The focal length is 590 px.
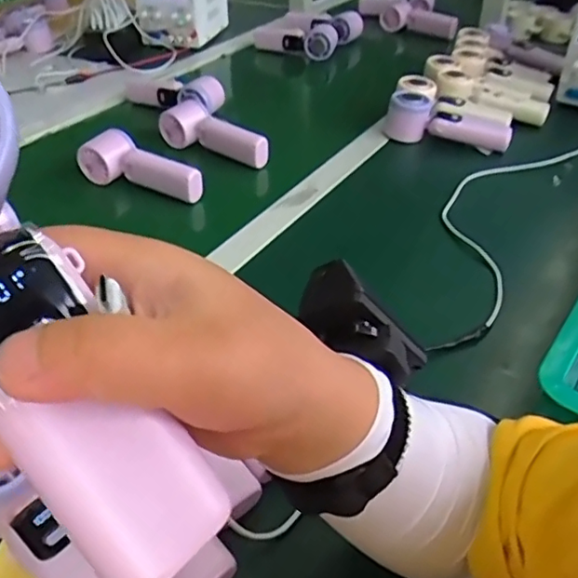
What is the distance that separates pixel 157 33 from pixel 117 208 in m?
0.577

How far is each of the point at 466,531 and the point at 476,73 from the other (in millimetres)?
825

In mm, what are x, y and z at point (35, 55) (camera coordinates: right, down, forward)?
(-507, -468, 1141)

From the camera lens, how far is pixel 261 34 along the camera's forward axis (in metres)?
1.202

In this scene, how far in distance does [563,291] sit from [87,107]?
29.32 inches

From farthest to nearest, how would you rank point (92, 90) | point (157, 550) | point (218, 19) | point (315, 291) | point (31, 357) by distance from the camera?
point (218, 19)
point (92, 90)
point (315, 291)
point (157, 550)
point (31, 357)

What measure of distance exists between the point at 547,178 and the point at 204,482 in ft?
2.284

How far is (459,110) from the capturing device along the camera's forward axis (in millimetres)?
839

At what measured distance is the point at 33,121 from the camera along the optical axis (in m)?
0.896

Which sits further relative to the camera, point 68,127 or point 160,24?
point 160,24

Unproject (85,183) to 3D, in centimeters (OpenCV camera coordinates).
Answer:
(-26.9, -13.9, 76.1)

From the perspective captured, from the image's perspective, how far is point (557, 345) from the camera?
1.459ft

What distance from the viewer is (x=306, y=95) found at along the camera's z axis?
124.4 centimetres

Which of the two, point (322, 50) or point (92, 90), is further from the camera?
point (322, 50)

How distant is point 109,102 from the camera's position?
0.944 meters

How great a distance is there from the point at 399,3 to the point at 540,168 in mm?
760

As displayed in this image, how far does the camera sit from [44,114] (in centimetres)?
90.9

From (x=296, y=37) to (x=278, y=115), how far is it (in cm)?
22.8

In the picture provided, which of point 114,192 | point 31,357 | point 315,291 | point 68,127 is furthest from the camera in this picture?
point 68,127

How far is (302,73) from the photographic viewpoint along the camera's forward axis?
120.4 cm

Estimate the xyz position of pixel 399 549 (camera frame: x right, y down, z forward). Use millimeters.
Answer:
(54, 127, 296)

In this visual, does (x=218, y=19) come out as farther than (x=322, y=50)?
Yes

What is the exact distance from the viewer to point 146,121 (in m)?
0.954
